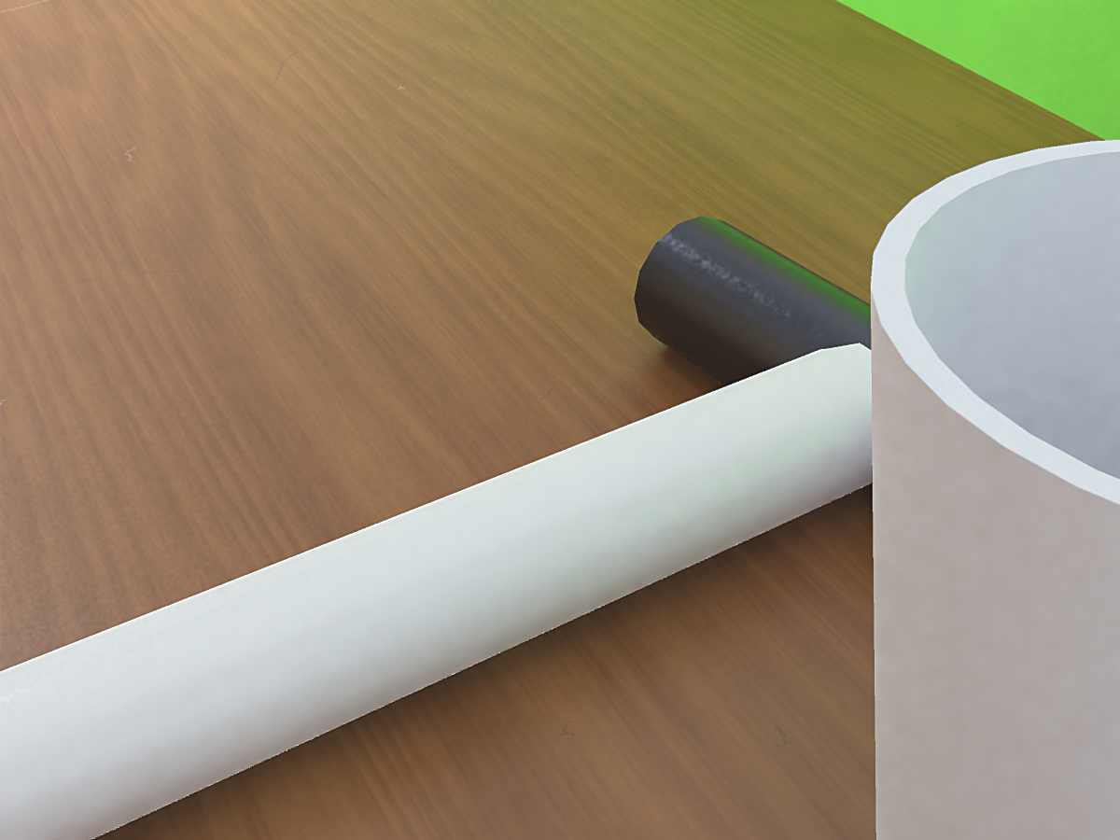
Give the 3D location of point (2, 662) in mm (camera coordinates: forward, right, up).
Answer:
(244, -85, -37)

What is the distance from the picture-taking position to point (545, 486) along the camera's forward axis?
9.41 inches

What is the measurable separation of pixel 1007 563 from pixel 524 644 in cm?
12.8

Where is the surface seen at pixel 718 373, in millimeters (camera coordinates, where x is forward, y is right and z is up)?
(300, 30, 9)

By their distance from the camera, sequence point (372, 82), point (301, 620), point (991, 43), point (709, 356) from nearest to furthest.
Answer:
point (301, 620)
point (709, 356)
point (372, 82)
point (991, 43)

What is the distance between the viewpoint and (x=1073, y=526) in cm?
12.1

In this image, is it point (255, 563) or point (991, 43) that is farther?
point (991, 43)

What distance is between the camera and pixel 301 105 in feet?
1.404

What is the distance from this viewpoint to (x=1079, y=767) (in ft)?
0.443

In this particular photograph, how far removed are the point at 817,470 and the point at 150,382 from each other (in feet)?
0.436

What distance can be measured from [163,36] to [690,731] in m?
0.318

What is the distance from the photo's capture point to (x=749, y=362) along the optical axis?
0.289m

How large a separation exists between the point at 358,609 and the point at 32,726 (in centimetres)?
4.5

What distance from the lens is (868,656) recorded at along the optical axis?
24.6 cm

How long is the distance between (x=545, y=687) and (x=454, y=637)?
0.021 metres

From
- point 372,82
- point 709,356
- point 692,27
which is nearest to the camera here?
point 709,356

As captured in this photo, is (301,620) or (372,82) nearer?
(301,620)

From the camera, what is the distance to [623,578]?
0.243 m

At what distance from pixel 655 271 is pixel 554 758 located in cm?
11.3

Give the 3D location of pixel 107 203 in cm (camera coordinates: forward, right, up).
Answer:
(37.7, -10.7, 5.1)

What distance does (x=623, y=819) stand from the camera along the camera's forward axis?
21.8 centimetres

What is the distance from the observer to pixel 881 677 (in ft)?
0.535
